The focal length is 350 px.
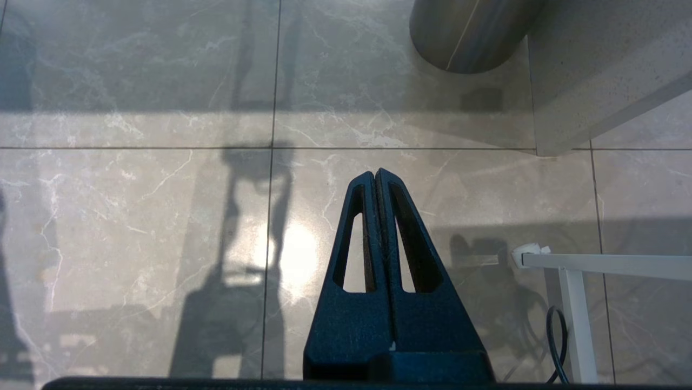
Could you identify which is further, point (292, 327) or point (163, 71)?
point (163, 71)

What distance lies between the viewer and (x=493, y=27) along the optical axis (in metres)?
0.544

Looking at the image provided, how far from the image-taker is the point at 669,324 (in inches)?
23.30

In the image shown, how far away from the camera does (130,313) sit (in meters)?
0.622

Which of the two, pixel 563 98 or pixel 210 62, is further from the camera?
pixel 210 62

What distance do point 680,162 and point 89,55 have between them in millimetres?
1151

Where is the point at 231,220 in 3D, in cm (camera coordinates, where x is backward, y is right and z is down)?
(-64.0, -20.6, 4.0)

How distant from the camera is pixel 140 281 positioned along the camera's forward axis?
63.0 centimetres

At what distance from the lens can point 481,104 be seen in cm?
65.2

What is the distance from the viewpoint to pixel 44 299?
632 millimetres

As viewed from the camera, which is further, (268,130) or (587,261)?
(268,130)

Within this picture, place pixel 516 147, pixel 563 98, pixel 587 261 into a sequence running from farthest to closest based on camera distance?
pixel 516 147, pixel 563 98, pixel 587 261

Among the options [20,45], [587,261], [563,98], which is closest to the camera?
[587,261]

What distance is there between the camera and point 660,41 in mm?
371

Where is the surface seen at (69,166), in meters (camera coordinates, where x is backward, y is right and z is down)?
(-0.668, -0.527, -0.062)

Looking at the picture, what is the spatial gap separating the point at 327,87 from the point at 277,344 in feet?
1.566

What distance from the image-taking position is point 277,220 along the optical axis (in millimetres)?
636

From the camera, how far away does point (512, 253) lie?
585mm

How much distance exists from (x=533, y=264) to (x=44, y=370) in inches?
32.93

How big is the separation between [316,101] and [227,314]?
16.54 inches

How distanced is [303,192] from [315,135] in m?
0.110

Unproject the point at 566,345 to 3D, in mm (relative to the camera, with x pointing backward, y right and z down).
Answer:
(-457, 295, 194)

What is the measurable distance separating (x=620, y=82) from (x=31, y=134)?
3.244 ft
